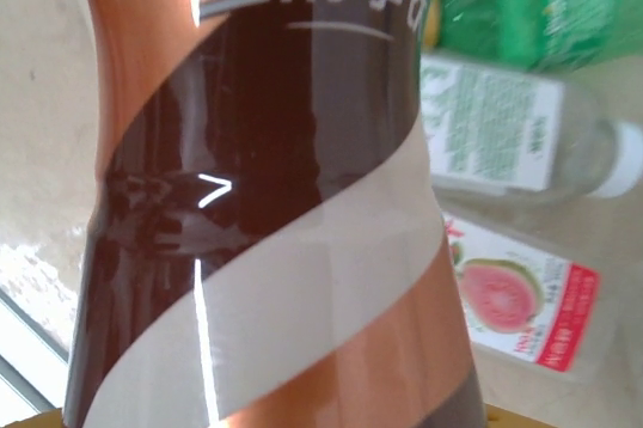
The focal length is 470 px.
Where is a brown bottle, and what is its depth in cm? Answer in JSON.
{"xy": [271, 377], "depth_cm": 5.1}
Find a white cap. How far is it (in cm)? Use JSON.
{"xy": [634, 139], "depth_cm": 22.7}
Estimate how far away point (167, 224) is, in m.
0.056
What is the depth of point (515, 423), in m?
0.076
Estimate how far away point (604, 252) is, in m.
0.273
